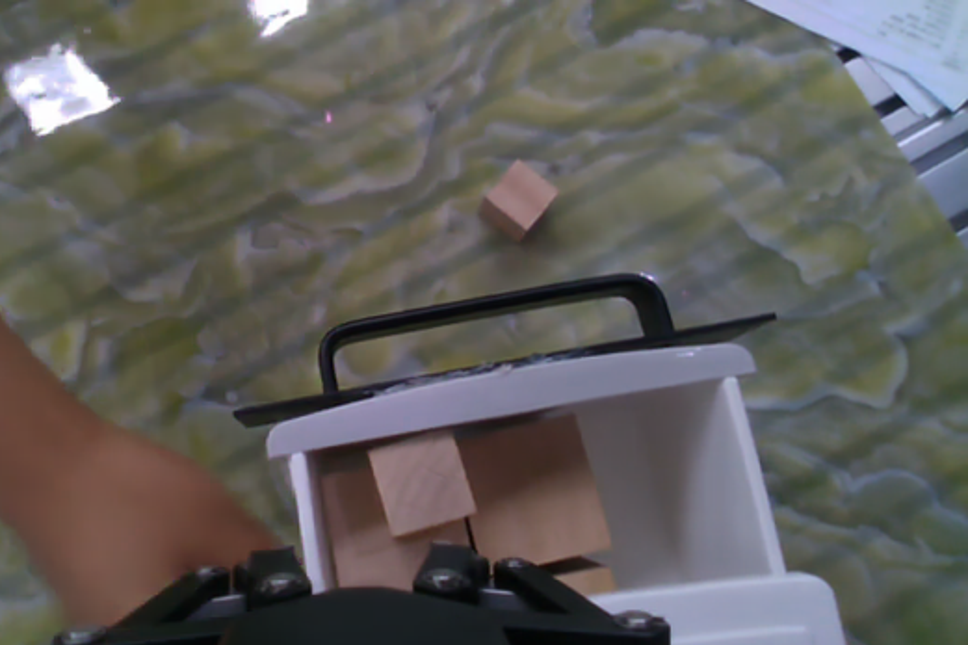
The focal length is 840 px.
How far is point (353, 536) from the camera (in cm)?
32.6
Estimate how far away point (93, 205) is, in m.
0.492
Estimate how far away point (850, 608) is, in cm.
45.7
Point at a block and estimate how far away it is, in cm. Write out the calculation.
Location: (417, 465)
Opposite edges: (409, 439), (434, 525)
Size in pixels = sqrt((434 - 409)^2 + (525 - 439)^2) = 90 px
Real size: about 3.2 cm
Depth = focal length * real size / size in pixels = 840 * 3.2 / 90 = 29.9 cm
